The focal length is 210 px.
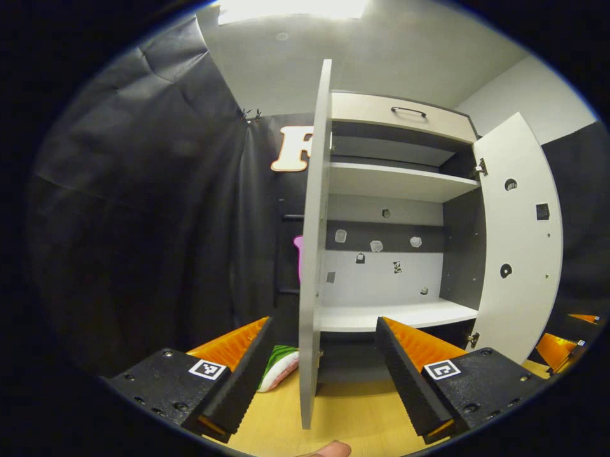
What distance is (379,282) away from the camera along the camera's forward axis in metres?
0.615

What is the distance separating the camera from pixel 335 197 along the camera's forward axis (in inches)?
24.67

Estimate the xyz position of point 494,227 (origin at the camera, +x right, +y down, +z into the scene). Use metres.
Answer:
(0.443, -0.006, 0.323)

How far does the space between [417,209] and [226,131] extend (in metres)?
0.828

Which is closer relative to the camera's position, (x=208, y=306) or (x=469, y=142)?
(x=469, y=142)

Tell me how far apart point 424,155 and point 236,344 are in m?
0.704

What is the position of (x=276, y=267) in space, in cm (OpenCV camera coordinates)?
(-10.8, 16.2, 73.0)

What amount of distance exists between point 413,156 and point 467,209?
10.28 inches

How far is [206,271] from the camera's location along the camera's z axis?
0.641 m

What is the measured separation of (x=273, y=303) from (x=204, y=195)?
1.701ft

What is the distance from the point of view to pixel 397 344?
3.41 inches

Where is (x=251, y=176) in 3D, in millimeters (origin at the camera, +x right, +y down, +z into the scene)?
(-210, -226, 745)

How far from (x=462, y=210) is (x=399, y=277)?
1.069 ft

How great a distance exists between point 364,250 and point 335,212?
16.6 centimetres

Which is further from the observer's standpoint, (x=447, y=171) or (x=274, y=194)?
(x=274, y=194)

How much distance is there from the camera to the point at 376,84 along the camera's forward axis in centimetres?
106.5

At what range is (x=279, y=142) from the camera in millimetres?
752

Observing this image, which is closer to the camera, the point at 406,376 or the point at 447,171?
the point at 406,376

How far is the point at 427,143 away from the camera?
435mm

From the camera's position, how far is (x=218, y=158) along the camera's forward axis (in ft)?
2.287

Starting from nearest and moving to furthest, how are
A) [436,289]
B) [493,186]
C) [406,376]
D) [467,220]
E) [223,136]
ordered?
[406,376] → [493,186] → [467,220] → [436,289] → [223,136]

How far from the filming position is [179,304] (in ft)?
1.642

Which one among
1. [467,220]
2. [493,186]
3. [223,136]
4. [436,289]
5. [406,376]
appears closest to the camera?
[406,376]
